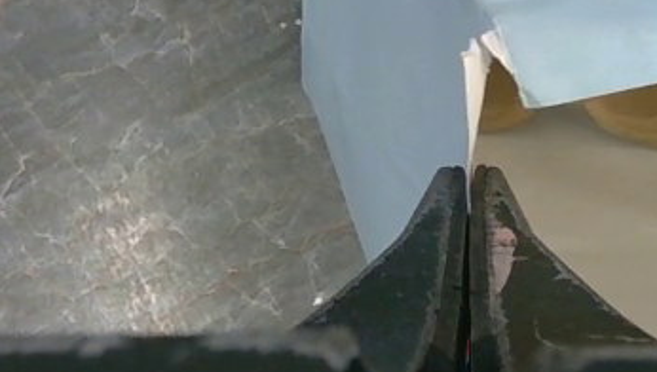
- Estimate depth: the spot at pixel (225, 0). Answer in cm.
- 39.3 cm
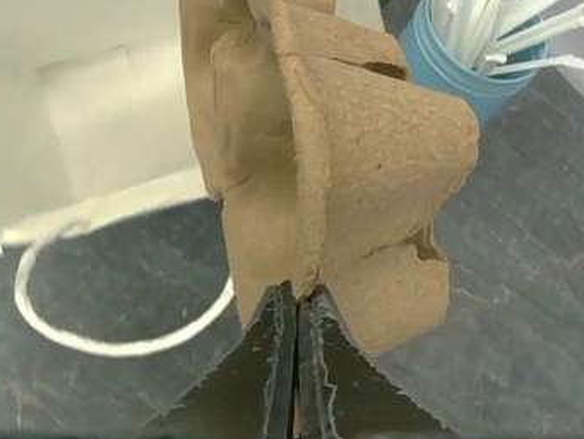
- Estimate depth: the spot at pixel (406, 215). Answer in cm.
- 15.7 cm
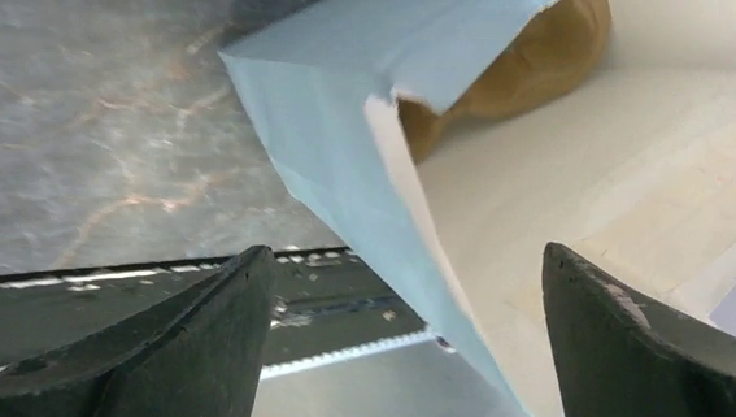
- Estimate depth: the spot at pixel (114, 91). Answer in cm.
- 33.1 cm
